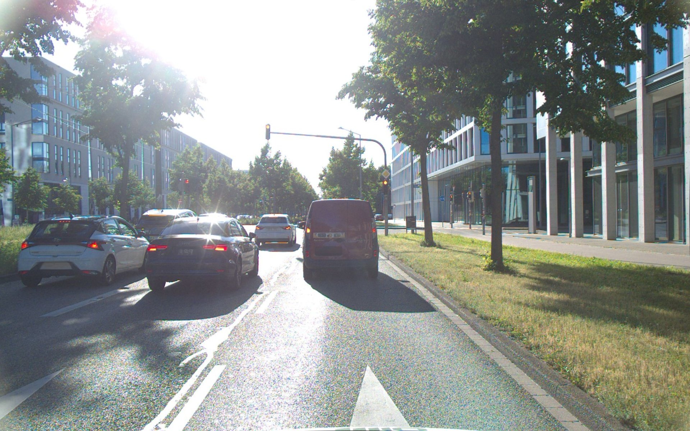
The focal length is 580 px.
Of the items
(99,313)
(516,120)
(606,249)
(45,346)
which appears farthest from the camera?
(516,120)

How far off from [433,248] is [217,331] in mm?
15286

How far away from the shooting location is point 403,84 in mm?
15737

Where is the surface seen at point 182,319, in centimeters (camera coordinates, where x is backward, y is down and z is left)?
(-857, 151, 249)

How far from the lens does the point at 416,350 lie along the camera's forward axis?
256 inches

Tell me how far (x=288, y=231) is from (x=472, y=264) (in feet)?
39.3

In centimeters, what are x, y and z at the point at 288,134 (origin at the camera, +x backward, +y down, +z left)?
(-3373, -430, 362)

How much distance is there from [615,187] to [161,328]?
28759mm

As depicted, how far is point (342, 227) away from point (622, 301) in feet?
19.7

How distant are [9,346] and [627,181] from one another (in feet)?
107

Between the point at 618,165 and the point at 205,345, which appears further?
the point at 618,165

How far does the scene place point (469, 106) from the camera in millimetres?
13591

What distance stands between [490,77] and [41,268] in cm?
1145

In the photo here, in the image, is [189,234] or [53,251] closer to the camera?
[189,234]

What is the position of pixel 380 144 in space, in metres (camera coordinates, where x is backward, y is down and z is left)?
(-33.90, -3.73, -1.72)

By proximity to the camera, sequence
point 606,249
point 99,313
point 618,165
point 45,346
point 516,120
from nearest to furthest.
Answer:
point 45,346
point 99,313
point 606,249
point 618,165
point 516,120

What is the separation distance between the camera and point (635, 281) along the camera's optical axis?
11.4 metres

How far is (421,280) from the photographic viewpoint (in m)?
12.6

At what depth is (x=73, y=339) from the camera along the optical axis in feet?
23.9

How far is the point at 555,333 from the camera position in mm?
6616

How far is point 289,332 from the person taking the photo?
7.52 metres

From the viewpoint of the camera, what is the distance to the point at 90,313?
9.18 m

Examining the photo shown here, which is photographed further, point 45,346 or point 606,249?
point 606,249
